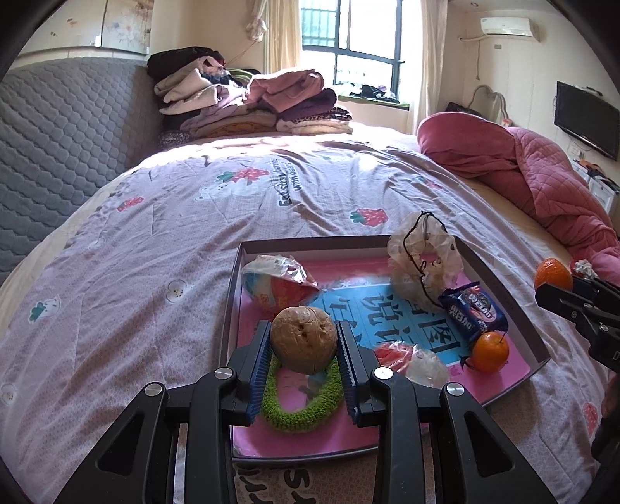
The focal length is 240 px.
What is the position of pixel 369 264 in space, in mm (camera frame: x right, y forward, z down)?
(77, 287, -2)

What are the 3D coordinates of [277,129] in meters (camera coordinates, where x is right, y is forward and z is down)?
(-0.141, 1.020, -0.659)

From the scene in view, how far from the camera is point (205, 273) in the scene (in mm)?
264

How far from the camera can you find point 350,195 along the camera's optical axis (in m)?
0.443

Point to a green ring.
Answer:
[302,403]

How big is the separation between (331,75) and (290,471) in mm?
3624

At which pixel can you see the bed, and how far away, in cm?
(155, 252), 28.8 cm

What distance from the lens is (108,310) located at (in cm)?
20.2

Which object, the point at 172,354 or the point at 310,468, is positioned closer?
the point at 310,468

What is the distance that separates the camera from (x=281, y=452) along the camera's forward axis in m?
0.125

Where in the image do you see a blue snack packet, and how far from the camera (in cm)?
(475, 310), 19.1 cm

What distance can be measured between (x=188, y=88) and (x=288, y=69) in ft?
1.645

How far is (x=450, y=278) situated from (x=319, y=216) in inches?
8.55

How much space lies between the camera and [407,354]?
136mm

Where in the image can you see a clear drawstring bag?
(424, 264)

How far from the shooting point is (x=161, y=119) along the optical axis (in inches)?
35.03

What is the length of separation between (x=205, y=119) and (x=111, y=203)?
779mm

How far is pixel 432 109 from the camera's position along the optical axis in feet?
6.866

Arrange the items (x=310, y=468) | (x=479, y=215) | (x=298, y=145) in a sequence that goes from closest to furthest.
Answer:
(x=310, y=468), (x=479, y=215), (x=298, y=145)

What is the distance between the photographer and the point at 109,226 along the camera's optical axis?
13.12 inches

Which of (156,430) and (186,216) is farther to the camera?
(186,216)

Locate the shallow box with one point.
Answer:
[539, 341]

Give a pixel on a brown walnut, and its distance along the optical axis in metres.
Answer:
[303,339], 0.100 metres
